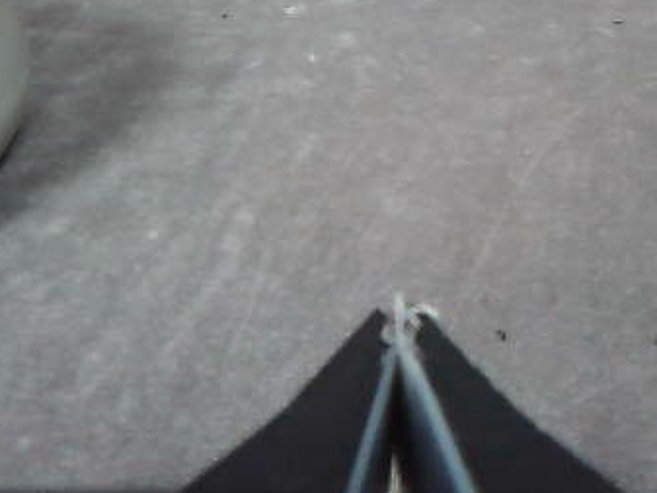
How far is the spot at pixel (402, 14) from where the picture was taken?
49.1 centimetres

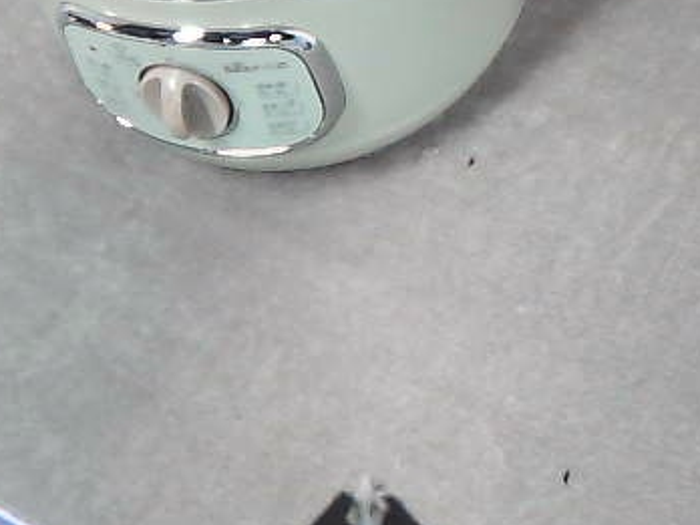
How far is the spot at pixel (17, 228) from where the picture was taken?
47.8 centimetres

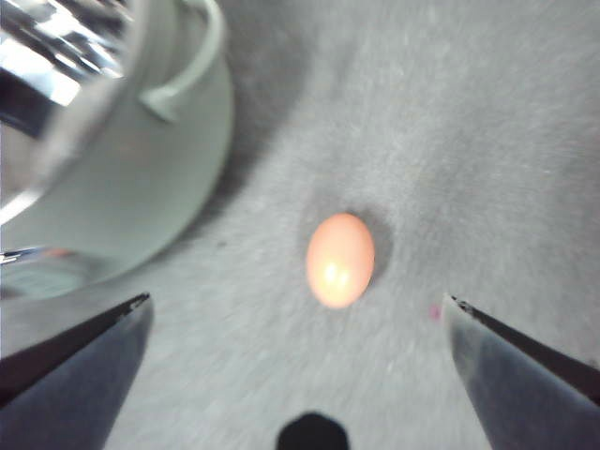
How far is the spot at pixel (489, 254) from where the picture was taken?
27.2 centimetres

